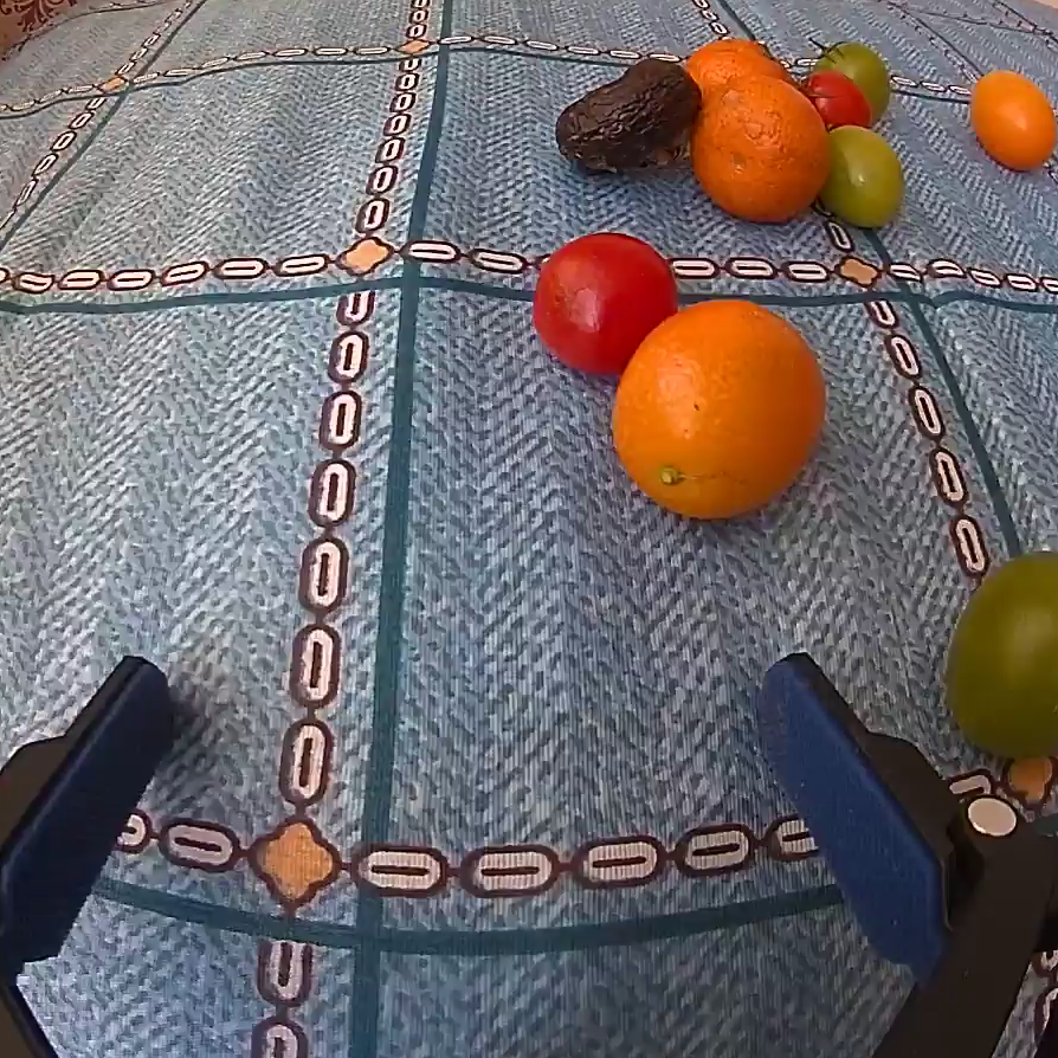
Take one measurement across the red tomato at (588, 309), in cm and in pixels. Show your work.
True size ≈ 2.9 cm
Edges: (551, 352), (646, 244)
Apparent size = sqrt((646 - 551)^2 + (352 - 244)^2) = 144 px
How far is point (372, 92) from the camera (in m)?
0.22
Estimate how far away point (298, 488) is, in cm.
13.3
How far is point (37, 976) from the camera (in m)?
0.08
